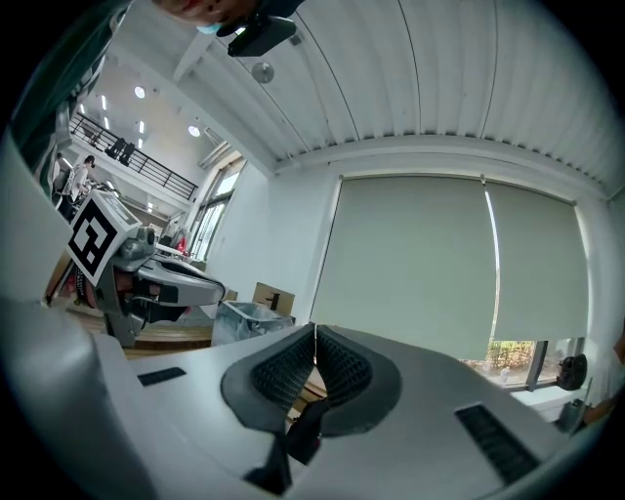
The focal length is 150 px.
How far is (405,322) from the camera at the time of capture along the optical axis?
47.60 inches

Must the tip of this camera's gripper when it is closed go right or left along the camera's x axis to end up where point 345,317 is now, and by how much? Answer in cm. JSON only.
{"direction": "right", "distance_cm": 35.4}

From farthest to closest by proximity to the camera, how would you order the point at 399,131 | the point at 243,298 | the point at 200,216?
the point at 200,216, the point at 243,298, the point at 399,131

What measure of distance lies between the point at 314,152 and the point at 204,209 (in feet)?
17.376

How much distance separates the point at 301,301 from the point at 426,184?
6.872 feet

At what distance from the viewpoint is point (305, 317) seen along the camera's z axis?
1637 mm

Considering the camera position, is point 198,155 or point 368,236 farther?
point 198,155

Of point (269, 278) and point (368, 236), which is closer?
point (368, 236)

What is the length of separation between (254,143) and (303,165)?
3.047ft

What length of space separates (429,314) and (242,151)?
10.903 feet

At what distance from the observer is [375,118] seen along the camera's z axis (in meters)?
1.389

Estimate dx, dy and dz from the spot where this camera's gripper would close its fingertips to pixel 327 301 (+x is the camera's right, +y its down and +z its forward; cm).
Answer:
(17.4, 55.0, 155.1)

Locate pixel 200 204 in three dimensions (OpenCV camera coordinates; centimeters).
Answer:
(-504.3, -201.6, 551.2)

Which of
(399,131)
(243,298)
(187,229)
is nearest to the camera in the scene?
(399,131)

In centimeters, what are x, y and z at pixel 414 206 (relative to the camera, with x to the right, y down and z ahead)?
(119.7, -50.9, 150.8)

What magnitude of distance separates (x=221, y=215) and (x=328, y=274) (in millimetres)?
3902

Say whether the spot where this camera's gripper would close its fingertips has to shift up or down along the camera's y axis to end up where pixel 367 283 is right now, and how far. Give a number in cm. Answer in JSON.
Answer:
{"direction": "down", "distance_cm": 31.6}

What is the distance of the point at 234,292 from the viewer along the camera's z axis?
2141mm

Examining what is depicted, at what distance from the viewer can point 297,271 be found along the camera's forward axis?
171.0 centimetres

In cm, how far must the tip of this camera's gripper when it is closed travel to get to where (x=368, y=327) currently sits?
156.7

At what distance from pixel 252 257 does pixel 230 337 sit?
1.309 m

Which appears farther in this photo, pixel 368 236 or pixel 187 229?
pixel 187 229

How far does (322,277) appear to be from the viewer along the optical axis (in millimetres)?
1779

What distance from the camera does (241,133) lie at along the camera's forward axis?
5.999ft

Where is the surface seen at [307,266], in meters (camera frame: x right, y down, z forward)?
(-0.071, 0.190, 1.673)

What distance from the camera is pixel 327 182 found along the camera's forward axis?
1936mm

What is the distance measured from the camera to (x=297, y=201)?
209.3 centimetres
